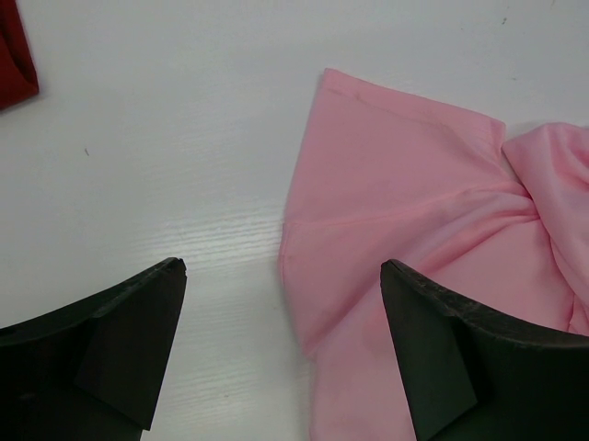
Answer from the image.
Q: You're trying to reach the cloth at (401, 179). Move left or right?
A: Right
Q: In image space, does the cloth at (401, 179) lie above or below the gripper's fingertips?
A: Above
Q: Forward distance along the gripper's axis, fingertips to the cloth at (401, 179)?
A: 12.8 cm
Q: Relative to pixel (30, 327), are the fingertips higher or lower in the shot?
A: Higher
